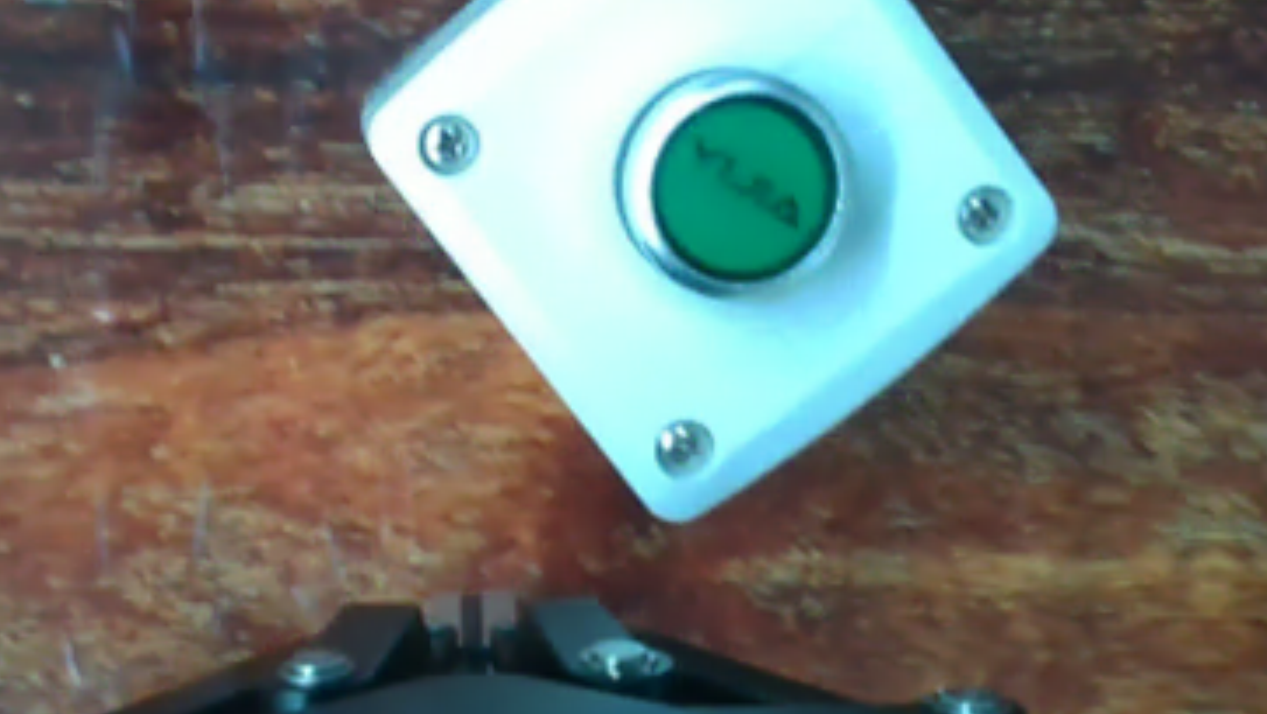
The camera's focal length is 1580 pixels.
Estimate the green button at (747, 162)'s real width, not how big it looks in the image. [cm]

Probably around 2.4 centimetres.

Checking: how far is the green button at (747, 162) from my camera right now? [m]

Somewhere near 0.197 metres.

